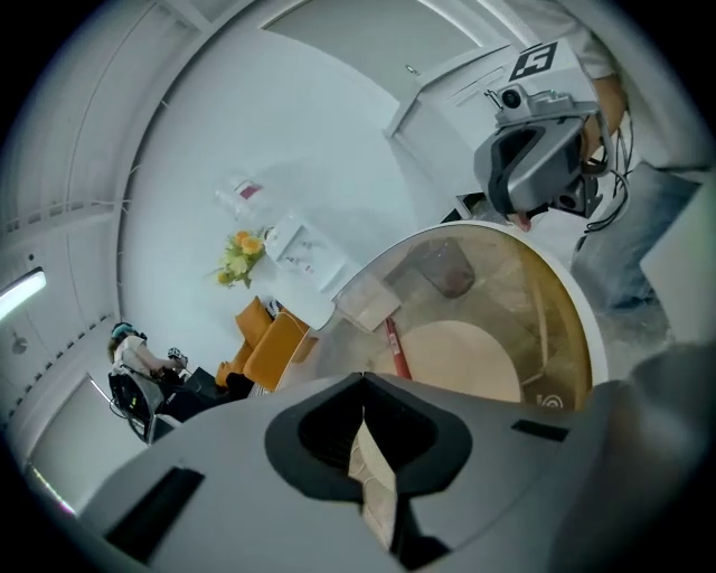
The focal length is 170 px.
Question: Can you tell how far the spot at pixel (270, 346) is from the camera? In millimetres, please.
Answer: 893 mm.

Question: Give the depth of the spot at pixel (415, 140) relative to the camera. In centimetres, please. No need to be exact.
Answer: 75 cm.

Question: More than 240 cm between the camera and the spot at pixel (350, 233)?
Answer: No.

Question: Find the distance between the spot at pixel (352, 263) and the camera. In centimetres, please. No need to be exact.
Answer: 90 cm.

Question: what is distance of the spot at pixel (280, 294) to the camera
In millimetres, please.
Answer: 411 mm.

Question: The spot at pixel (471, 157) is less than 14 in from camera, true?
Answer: No.

